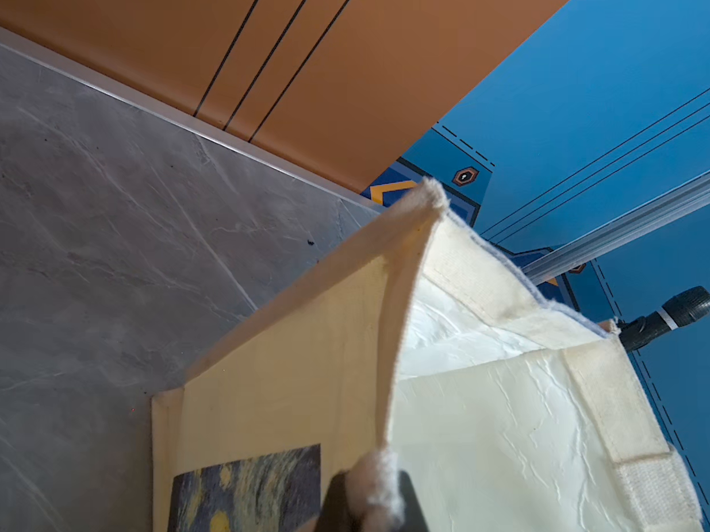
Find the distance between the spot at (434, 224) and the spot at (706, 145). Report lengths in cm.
It comes to 89 centimeters.
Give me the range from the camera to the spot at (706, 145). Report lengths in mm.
Looks like 695 millimeters.
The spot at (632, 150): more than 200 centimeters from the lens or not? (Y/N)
N
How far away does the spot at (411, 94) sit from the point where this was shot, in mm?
Approximately 515 millimeters.
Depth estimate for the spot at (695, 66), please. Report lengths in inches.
Close to 22 inches.
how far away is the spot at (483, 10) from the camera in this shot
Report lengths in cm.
43 centimeters, roughly.
